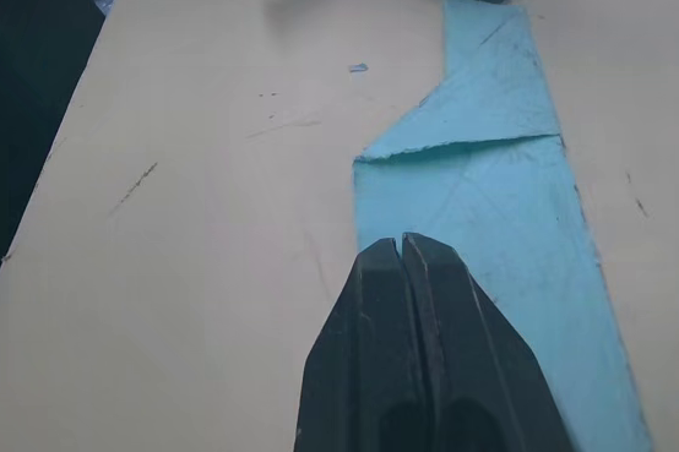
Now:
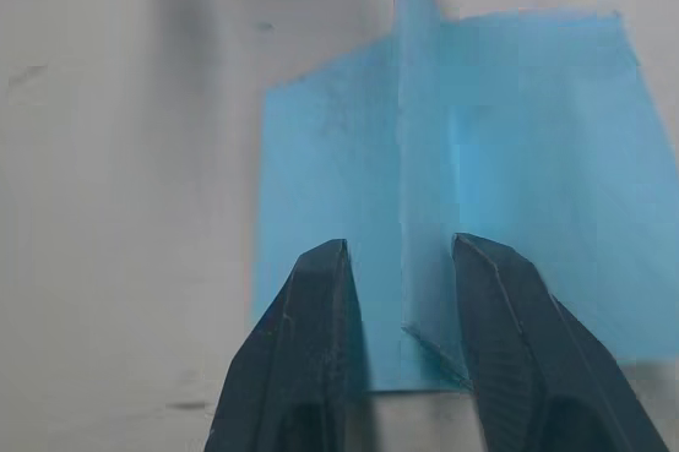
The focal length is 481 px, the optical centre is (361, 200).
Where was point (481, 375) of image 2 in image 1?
on the gripper
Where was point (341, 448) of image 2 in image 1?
on the gripper
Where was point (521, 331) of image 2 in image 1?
on the gripper
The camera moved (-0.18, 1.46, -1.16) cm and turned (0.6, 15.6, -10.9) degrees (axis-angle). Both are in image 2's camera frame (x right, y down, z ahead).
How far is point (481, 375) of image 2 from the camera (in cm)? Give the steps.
Match in image 1: it moves with the camera, so can't triangulate
Estimated depth ≈ 7.5 cm
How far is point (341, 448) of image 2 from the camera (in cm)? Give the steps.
Match in image 1: it moves with the camera, so can't triangulate
Estimated depth ≈ 6.4 cm
